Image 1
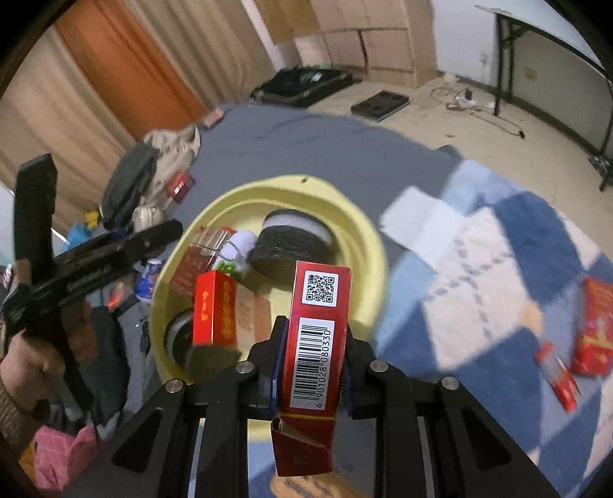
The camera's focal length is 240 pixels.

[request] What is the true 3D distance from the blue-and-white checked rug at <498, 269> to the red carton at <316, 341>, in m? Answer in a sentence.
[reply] I get 0.199 metres.
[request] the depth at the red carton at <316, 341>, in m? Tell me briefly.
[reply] 0.091 metres.
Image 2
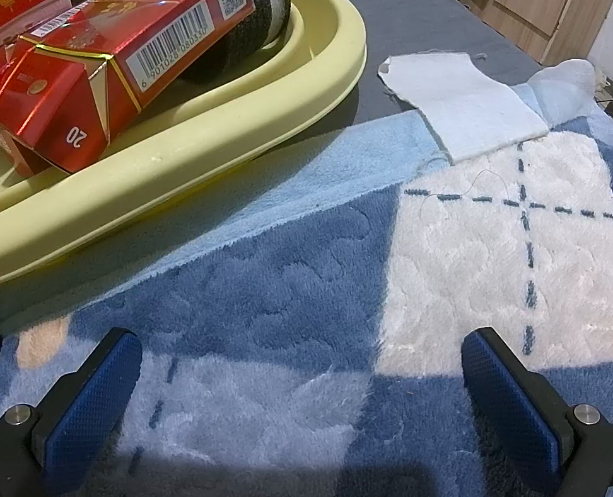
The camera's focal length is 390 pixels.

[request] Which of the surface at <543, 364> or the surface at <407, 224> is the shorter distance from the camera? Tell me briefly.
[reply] Going with the surface at <543, 364>.
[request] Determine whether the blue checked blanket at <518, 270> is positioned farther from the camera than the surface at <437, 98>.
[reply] No
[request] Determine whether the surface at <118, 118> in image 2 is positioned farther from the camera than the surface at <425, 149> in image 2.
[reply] No
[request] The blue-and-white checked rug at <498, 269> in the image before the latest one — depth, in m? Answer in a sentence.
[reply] Its depth is about 0.177 metres.
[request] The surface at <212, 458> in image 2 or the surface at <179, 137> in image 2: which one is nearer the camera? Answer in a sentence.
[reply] The surface at <212, 458> in image 2 is closest.
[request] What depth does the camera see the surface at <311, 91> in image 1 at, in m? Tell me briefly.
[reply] Estimated at 1.306 metres.
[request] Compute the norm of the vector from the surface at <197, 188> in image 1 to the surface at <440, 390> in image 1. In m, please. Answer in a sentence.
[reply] I'd say 0.466 metres.
